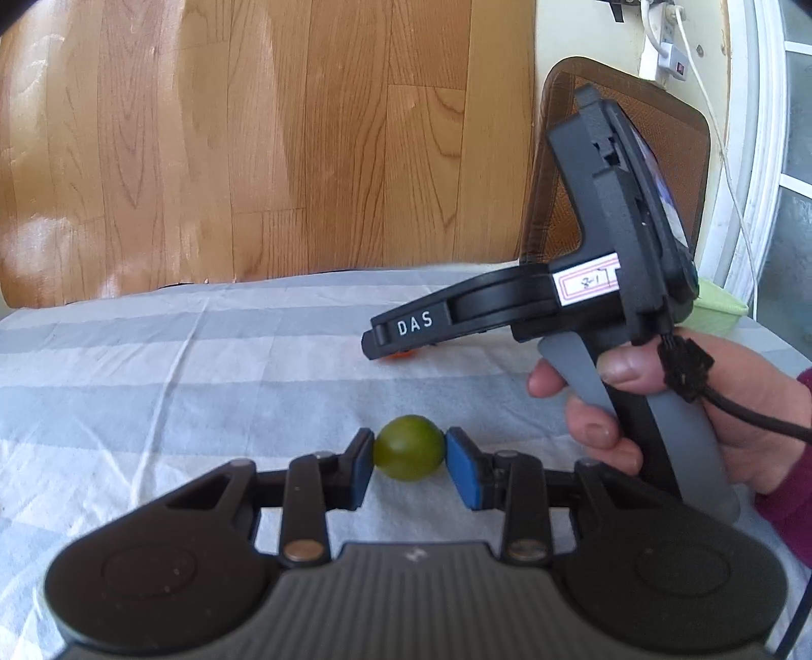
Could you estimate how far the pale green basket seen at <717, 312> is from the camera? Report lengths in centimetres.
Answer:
27.4 cm
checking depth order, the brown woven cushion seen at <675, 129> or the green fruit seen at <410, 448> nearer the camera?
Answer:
the green fruit
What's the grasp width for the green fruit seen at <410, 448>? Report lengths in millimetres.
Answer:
27 mm
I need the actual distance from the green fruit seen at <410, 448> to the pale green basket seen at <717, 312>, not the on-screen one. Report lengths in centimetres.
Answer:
32.5 cm
